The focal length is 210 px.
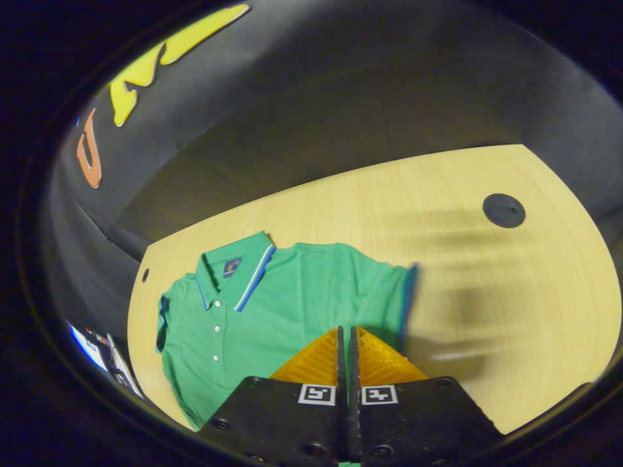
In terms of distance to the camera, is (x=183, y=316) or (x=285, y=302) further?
(x=183, y=316)

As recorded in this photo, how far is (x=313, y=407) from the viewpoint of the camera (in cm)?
4.9

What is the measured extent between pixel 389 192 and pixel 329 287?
153 millimetres

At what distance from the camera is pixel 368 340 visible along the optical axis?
11.2 centimetres

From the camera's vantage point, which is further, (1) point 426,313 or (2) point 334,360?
(1) point 426,313

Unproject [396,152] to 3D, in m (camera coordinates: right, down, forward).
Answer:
(0.119, -0.138, 0.275)

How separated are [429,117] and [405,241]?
0.189 m

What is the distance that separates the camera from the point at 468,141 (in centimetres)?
22.9

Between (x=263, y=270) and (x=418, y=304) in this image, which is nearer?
(x=418, y=304)

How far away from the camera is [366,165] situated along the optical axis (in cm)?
30.4

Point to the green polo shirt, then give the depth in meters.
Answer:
[272, 311], 0.219 meters

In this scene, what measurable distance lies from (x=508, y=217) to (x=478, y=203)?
1.59 inches

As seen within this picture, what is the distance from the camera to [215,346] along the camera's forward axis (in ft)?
0.700

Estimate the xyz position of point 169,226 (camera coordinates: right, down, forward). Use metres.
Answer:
(-0.376, -0.033, 0.467)

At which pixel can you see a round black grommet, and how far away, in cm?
[504, 210], 16.2 cm

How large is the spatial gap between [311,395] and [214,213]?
432mm

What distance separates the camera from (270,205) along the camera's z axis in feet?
1.146

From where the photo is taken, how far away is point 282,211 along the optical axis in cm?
32.3

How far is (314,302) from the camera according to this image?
8.12 inches
